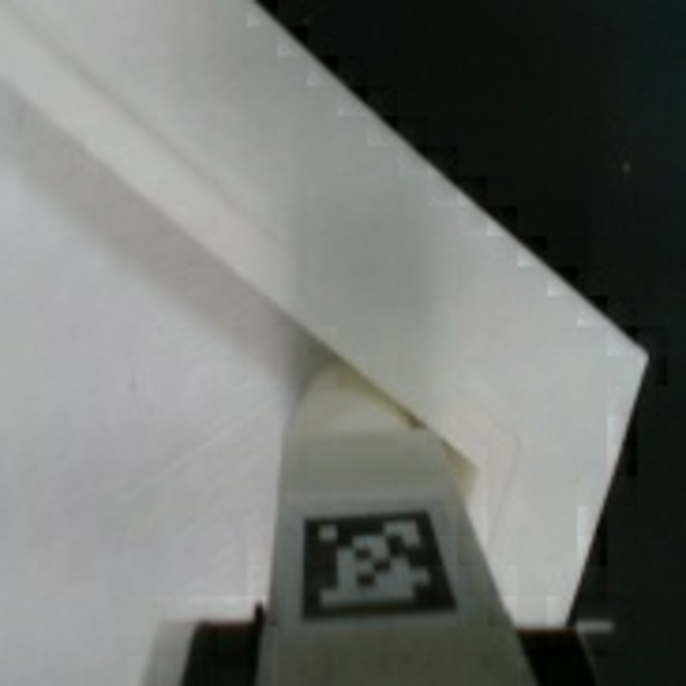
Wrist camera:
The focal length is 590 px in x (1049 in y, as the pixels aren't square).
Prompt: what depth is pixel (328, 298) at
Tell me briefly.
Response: Somewhere near 11.7 centimeters.

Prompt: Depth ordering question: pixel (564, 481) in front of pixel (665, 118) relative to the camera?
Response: Yes

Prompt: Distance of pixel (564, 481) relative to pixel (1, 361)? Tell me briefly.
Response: Roughly 13.0 centimeters.

